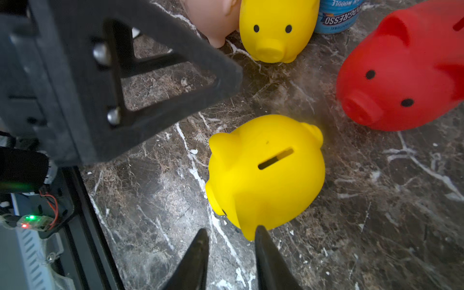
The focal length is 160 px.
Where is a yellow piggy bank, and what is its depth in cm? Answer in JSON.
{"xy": [266, 168], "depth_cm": 12.4}
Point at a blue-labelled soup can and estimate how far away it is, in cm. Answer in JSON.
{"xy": [339, 13], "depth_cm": 22.3}
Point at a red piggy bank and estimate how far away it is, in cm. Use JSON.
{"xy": [400, 81], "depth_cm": 13.6}
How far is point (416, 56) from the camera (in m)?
0.127
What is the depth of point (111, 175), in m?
0.268
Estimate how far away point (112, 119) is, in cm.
6.3
